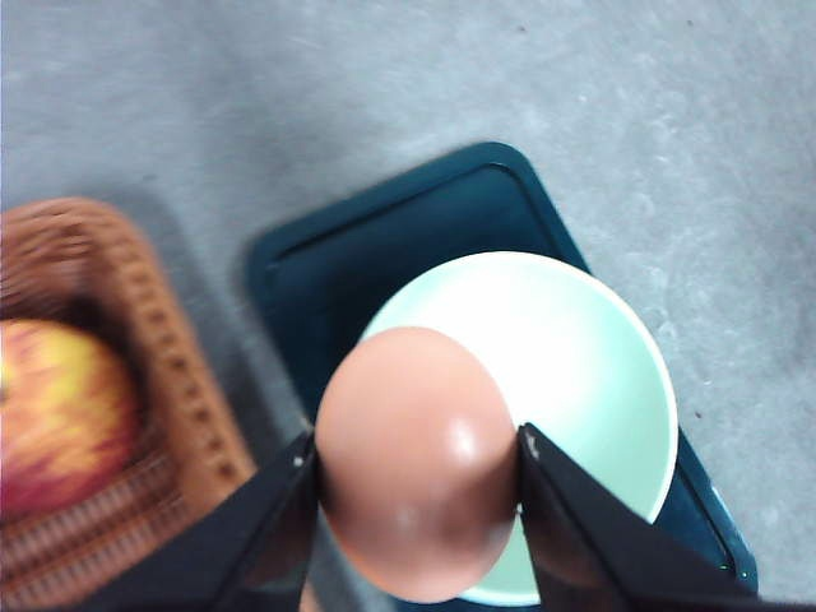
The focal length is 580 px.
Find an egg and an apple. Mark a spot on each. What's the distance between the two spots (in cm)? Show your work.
Egg: pixel (415, 432), depth ≈ 10.4 cm
Apple: pixel (69, 402), depth ≈ 20.3 cm
Difference in the image plane ≈ 12.2 cm
Depth difference = 20.3 - 10.4 = 9.9 cm
Distance = √(difference in the image plane² + depth difference²) = √(12.2² + 9.9²) = 15.7 cm
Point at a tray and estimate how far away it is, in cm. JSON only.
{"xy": [321, 273], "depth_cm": 29.5}
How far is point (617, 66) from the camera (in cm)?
34.9
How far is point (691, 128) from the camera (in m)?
0.345
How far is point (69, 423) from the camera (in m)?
0.202
